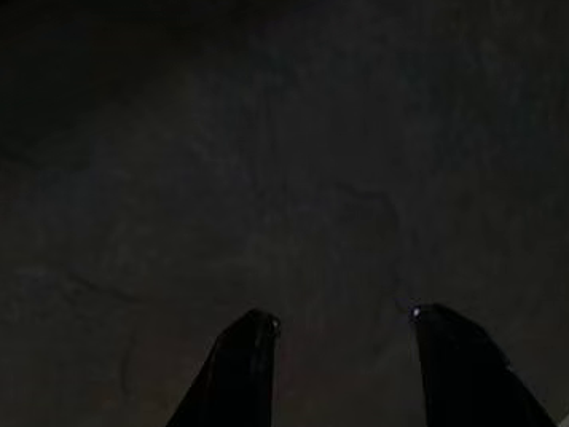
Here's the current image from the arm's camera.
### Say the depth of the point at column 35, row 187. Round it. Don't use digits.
Nineteen centimetres

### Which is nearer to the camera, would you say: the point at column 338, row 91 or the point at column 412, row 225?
The point at column 338, row 91

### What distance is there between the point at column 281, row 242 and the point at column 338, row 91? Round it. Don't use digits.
Seven centimetres

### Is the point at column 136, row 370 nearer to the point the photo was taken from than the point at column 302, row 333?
Yes

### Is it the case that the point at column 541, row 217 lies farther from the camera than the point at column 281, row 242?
Yes

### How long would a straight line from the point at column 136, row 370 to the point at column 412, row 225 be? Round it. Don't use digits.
Fifteen centimetres

